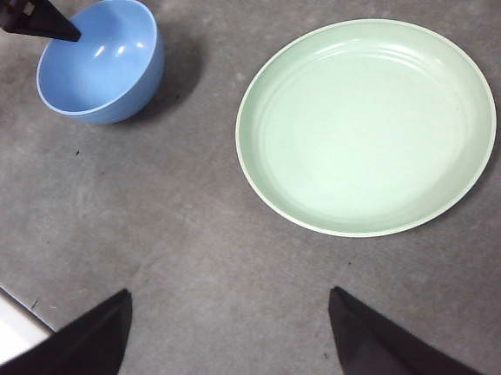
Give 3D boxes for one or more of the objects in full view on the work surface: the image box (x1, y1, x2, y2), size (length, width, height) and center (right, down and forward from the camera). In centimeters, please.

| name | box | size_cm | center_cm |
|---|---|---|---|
| light green plate | [236, 19, 496, 237] | [19.4, 19.1, 2.5] | [8.8, -5.2, 34.1] |

